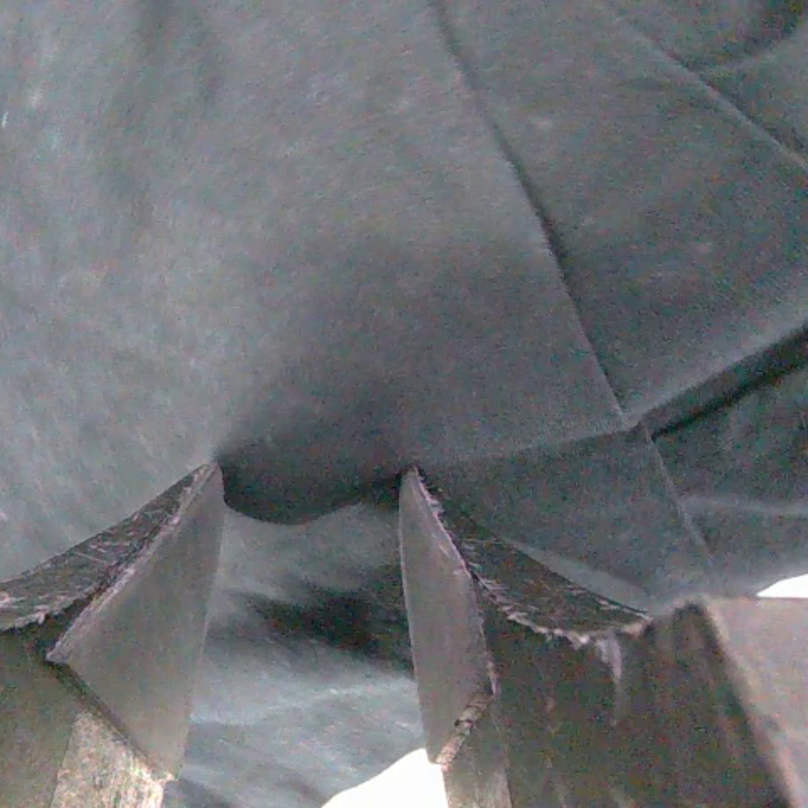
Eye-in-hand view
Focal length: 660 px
Query: Please estimate how far the black cloth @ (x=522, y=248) lies ahead of the gripper tips along its pointing axis.
Result: 1.7 cm
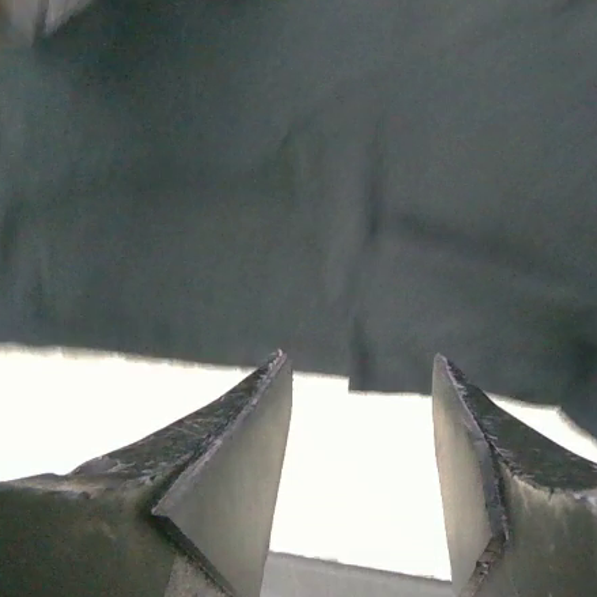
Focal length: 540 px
Query: Please estimate how far the black cloth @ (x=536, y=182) lies ahead of the gripper tips along its pointing axis.
Result: 10.1 cm
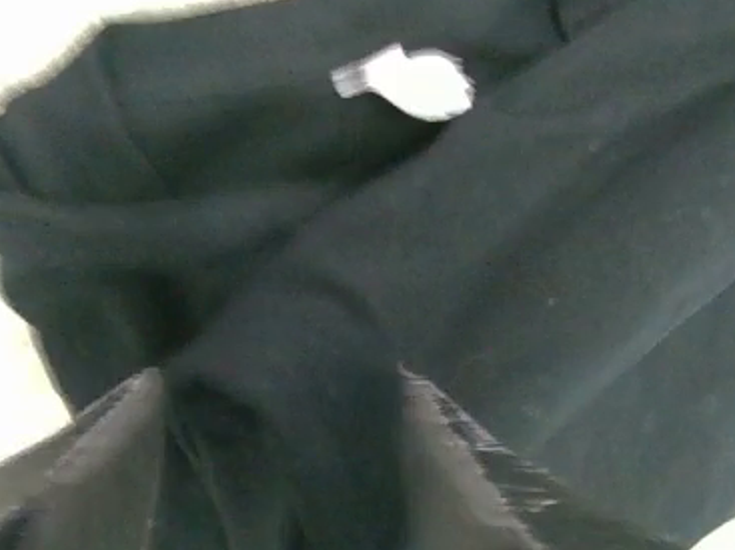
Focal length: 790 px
Query: Please estimate how far the black cloth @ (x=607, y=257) lies ahead of the gripper tips along its pointing axis.
Result: 4.0 cm
